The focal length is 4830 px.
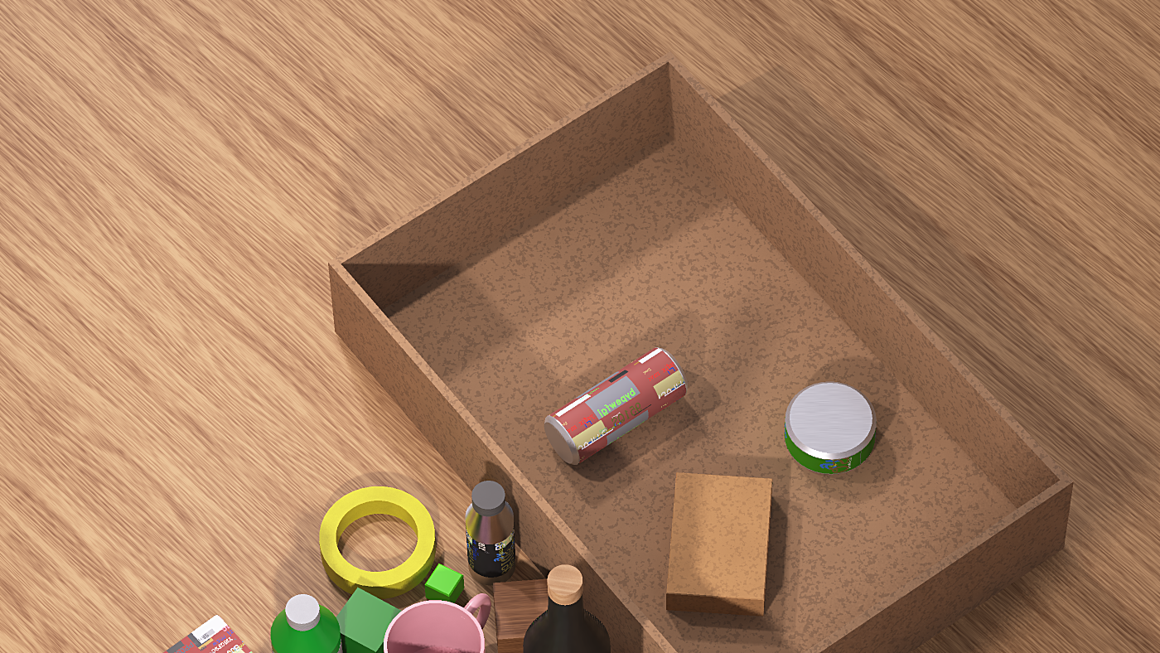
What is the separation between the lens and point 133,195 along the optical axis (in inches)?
184.14

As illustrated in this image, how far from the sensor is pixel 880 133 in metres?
4.71

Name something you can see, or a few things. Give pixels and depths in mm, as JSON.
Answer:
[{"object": "can", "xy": [616, 405], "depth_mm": 4479}]

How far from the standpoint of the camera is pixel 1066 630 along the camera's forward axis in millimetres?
4406

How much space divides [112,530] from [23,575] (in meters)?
0.09

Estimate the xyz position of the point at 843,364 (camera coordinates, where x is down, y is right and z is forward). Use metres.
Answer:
(0.036, 0.249, 4.560)

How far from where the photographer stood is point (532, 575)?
4.44 metres

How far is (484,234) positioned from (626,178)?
158 millimetres

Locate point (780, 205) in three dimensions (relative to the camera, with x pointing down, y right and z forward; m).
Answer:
(-0.115, 0.190, 4.563)

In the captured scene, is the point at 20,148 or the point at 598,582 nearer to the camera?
the point at 598,582

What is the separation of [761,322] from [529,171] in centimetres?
26.3

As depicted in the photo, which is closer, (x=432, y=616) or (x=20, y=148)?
(x=432, y=616)

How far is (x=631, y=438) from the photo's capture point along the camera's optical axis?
4.52 meters

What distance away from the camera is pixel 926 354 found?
4458mm

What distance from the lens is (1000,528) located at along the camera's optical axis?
4.33 meters

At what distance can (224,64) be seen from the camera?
4.76 metres

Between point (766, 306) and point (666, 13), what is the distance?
360 mm
